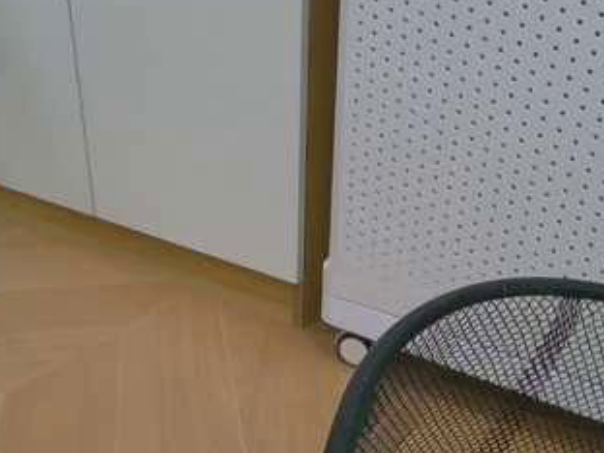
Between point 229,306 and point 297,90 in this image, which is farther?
point 229,306

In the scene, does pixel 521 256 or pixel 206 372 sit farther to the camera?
pixel 206 372

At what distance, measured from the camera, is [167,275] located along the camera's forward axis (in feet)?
3.963

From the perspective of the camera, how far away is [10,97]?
49.59 inches

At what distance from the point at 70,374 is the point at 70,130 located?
0.418 metres

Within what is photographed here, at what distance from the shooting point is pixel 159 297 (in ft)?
3.764

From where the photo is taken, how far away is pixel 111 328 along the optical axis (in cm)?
106.3

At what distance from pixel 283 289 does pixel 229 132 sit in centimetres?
25.0

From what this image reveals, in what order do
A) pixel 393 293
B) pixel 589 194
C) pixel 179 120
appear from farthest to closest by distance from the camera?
pixel 179 120 > pixel 393 293 > pixel 589 194

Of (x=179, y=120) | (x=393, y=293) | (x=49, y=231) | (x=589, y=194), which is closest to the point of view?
(x=589, y=194)

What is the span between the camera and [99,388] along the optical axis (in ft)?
3.049

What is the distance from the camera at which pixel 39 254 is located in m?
1.277

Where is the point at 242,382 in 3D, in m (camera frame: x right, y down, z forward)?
(-0.075, 0.197, 0.943)

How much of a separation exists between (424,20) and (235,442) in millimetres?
488

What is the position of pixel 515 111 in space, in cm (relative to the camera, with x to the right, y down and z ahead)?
(20.4, -10.8, 74.6)

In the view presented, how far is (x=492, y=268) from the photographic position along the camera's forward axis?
81.8 cm

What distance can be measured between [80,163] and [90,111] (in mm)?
95

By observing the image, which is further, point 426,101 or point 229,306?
point 229,306

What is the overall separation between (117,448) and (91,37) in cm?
58.8

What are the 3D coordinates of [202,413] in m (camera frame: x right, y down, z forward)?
(-0.119, 0.224, 0.887)

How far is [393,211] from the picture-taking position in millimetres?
860

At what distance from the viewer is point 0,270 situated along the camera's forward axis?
4.014 ft

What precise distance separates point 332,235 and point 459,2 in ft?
1.003
